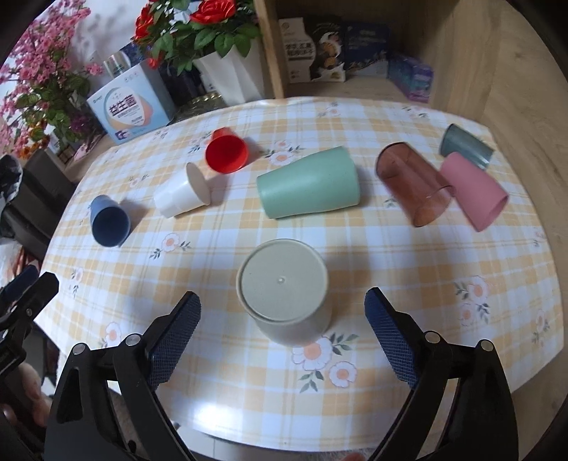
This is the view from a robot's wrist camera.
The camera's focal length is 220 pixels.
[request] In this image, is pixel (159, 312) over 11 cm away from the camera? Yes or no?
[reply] yes
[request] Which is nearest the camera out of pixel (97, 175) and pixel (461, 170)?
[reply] pixel (461, 170)
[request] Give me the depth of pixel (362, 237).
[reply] 24.0 cm
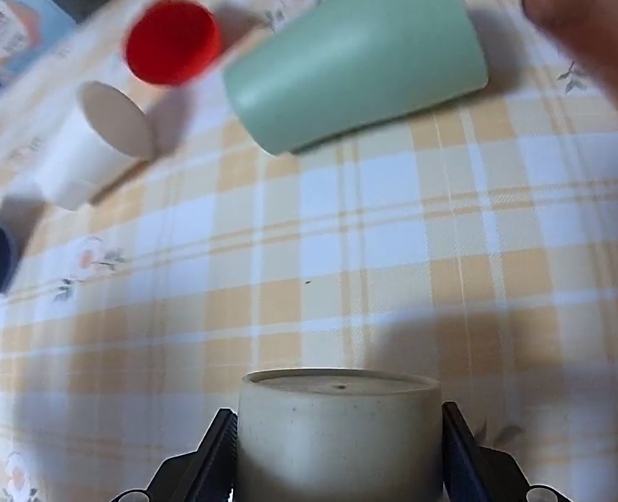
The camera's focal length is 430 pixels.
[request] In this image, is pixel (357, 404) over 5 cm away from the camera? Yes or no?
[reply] yes
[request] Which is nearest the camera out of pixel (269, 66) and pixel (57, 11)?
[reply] pixel (269, 66)
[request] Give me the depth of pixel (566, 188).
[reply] 15.8 cm
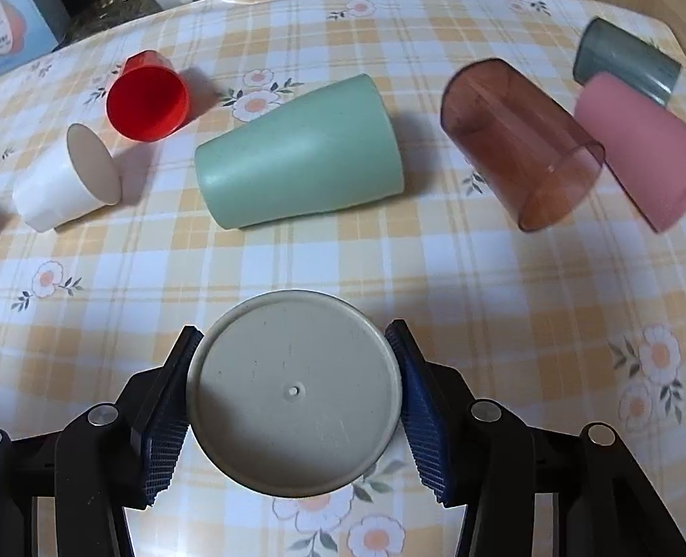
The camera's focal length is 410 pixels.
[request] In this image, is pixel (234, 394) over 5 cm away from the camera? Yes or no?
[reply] yes
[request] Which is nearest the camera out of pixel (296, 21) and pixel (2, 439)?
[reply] pixel (2, 439)
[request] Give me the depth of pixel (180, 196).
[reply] 25.8 cm
